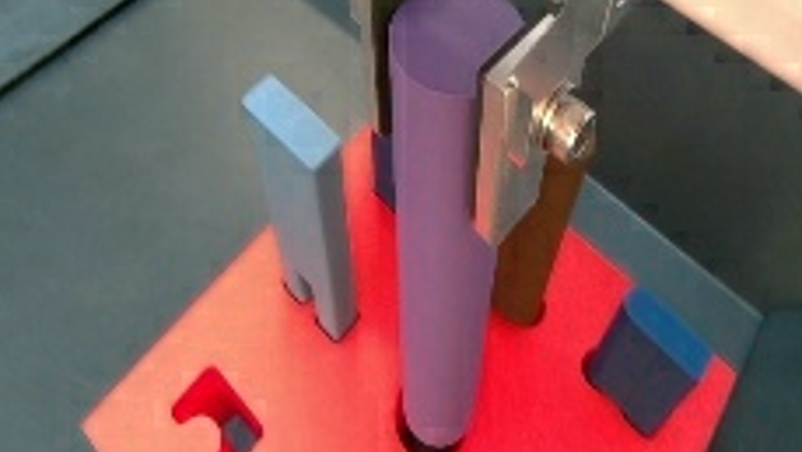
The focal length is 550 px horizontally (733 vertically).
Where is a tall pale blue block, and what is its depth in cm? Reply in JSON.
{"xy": [299, 155], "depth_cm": 19.7}
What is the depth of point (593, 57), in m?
0.35
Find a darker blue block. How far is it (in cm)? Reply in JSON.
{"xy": [646, 359], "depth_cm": 23.6}
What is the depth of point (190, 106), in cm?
40.6
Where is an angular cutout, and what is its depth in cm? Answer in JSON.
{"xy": [211, 397], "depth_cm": 28.2}
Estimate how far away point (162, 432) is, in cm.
25.5
